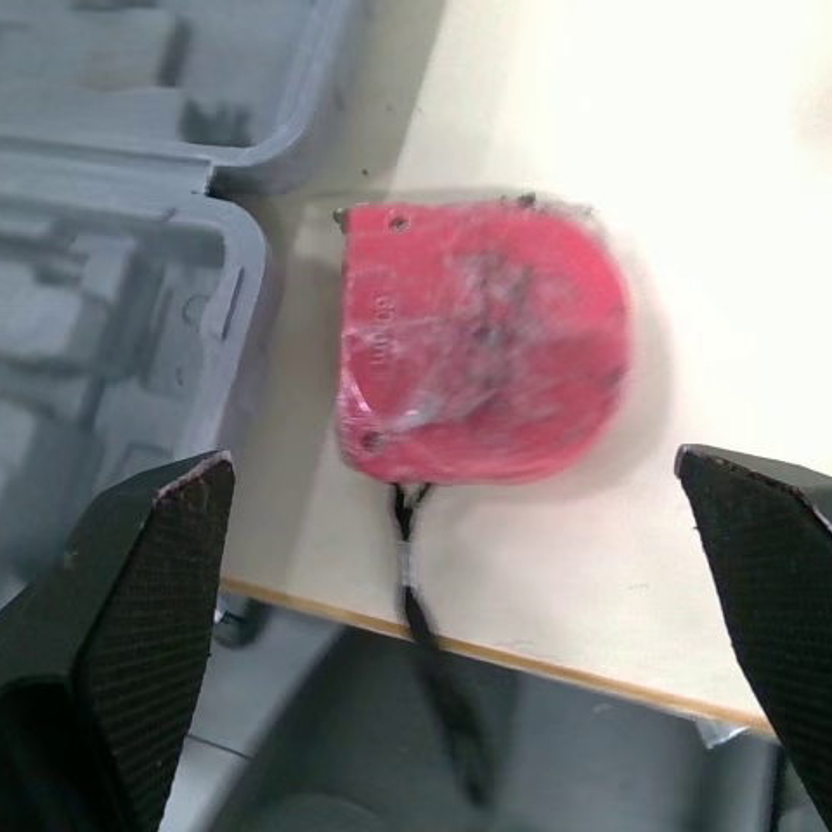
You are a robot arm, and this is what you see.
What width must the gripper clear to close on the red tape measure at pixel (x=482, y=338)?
The true width of the red tape measure at pixel (x=482, y=338) is 6.3 cm.
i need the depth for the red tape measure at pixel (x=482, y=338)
In camera coordinates, the red tape measure at pixel (x=482, y=338) has a depth of 14.6 cm.
